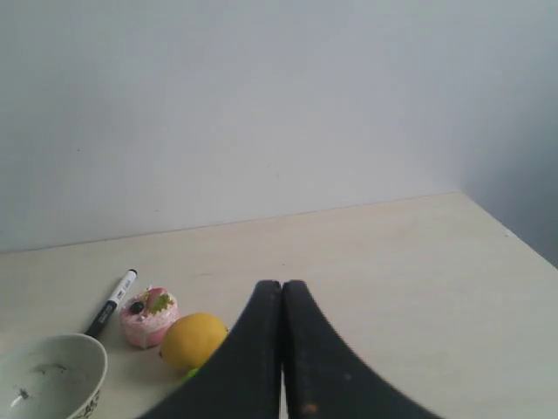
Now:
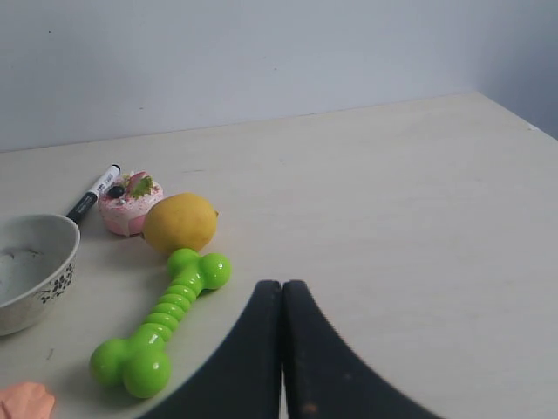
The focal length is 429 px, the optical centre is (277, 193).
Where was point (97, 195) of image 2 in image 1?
[117, 304]
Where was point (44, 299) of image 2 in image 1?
out of view
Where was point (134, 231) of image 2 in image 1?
[151, 344]
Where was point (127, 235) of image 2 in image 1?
[145, 347]
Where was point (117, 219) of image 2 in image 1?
[137, 334]
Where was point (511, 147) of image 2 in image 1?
[490, 255]
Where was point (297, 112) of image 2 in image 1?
[297, 210]
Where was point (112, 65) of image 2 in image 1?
[131, 176]
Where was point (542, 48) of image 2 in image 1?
[516, 155]
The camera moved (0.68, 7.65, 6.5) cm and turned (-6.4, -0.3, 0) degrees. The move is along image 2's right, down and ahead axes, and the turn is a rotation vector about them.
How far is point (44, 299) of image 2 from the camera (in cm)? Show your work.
Match in image 1: out of view, so can't triangulate
Depth ≈ 33.4 cm
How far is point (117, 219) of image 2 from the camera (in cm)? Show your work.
Match in image 1: (137, 334)
Lens distortion: small
Corrected for the turn = (137, 334) rotated by (6.4, 0.3, 0) degrees = (144, 282)
Disparity in y = 282 - 219 = 63 px
Pixels from centre = 282 - 193 = 89 px
Depth = (focal length * move down - pixels from centre * move ahead) / disparity = (429 * 7.65 - 89 * 6.5) / 63 = (3281.85 - 578.5) / 63 = 2703.35 / 63 = 42.9 cm
